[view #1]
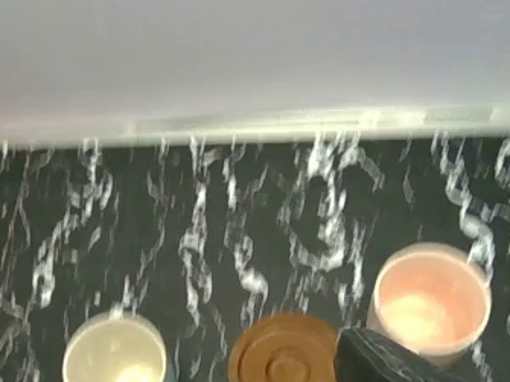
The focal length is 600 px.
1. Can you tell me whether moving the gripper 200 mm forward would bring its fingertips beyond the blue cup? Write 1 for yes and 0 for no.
1
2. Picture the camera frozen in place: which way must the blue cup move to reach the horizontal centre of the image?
Right.
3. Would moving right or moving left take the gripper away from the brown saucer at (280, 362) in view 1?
Left.
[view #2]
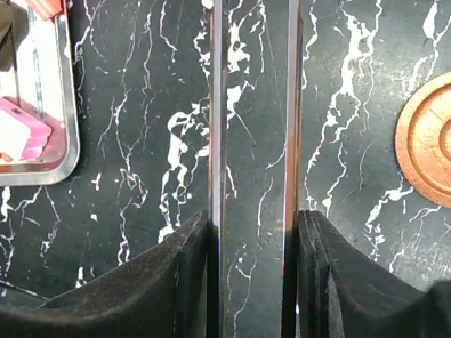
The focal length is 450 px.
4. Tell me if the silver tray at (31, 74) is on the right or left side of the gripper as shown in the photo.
Left.
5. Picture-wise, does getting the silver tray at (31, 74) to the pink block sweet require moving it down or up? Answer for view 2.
Down.
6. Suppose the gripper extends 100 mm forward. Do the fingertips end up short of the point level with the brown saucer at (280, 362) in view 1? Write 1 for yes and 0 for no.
1
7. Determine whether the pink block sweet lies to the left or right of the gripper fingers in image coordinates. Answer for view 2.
Left.
